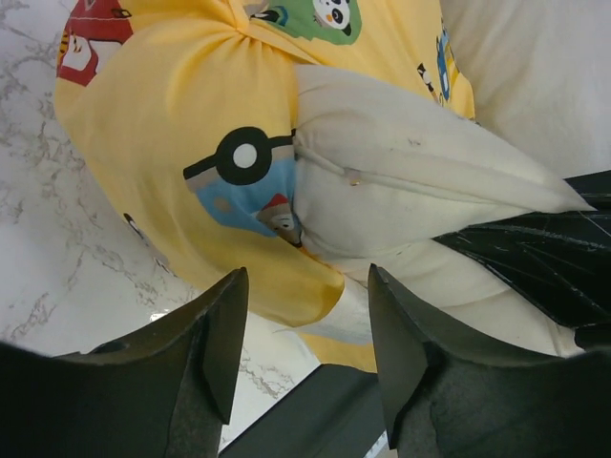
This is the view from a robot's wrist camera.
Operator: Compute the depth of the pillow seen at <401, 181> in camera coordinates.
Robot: 12.6 centimeters.
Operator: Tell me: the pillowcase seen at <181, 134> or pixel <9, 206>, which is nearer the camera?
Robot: The pillowcase seen at <181, 134>.
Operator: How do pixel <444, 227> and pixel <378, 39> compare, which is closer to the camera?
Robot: Pixel <444, 227>.
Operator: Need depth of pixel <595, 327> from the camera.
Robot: 15.5 centimeters.
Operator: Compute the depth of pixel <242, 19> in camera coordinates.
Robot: 14.5 centimeters.
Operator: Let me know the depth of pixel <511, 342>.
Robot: 17.6 centimeters.
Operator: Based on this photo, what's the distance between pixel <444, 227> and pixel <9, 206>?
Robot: 24.1 centimeters.
